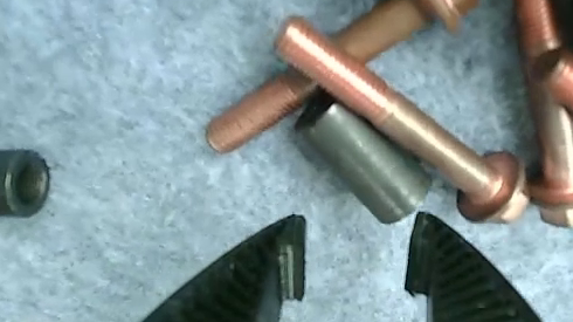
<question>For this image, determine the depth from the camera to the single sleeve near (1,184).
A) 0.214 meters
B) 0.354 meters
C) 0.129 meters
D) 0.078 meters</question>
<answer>C)</answer>
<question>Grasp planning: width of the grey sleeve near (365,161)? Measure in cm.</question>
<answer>1.4 centimeters</answer>
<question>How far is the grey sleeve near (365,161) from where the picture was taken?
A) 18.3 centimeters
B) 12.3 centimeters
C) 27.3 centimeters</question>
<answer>B)</answer>
